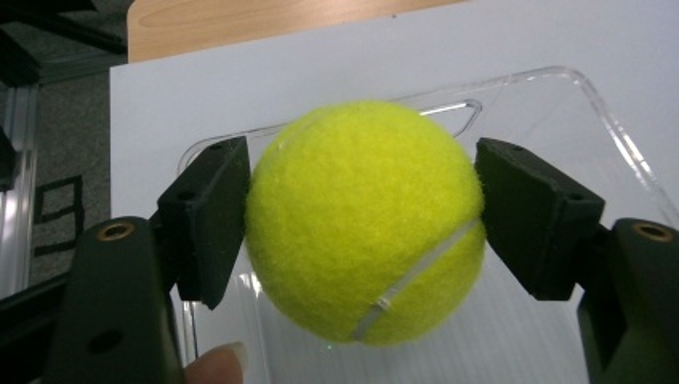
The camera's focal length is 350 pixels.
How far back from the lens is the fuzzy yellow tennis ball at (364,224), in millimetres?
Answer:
65
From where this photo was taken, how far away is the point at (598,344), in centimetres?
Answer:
6.4
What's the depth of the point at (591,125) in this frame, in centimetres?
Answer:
21.0
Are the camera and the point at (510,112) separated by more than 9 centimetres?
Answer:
Yep
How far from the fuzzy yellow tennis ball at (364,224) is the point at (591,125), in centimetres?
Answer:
21.2
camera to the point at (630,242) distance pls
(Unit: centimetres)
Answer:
6.6
